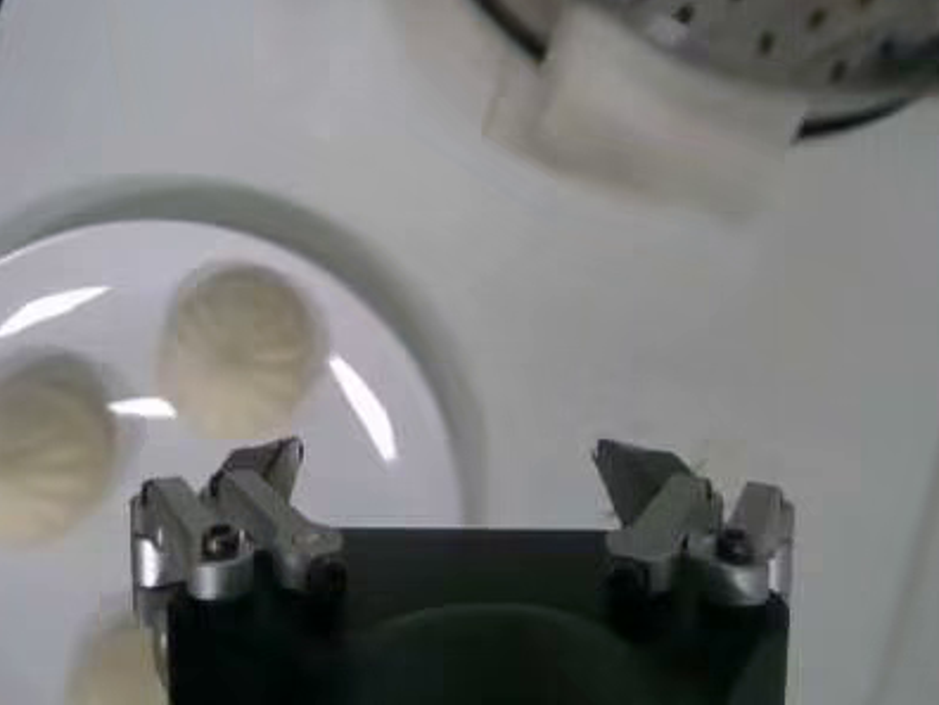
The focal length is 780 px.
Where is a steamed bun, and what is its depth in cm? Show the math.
Position in the image: (240, 359)
Opposite edges: (198, 431), (277, 274)
Size in the image = √((277 − 198)² + (431 − 274)²) = 176 px
True size ≈ 8.7 cm
Depth = focal length × true size ÷ size in the image = 780 × 8.7 ÷ 176 = 38.6 cm
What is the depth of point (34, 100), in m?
0.412
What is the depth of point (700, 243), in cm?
45.4
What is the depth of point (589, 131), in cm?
24.4
